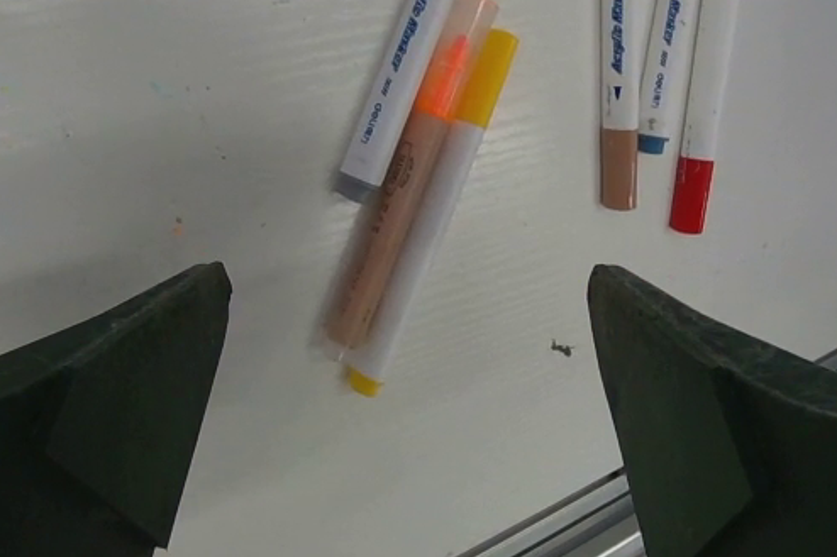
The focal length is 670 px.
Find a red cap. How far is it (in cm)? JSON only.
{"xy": [690, 195], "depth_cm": 26.0}
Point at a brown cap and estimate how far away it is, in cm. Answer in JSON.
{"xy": [619, 165], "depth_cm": 23.9}
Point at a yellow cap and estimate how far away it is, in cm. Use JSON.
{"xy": [488, 61], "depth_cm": 20.5}
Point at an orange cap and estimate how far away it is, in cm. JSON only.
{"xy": [453, 43], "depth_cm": 19.9}
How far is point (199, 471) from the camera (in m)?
0.20
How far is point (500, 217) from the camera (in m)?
0.23
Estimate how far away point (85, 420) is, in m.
0.09
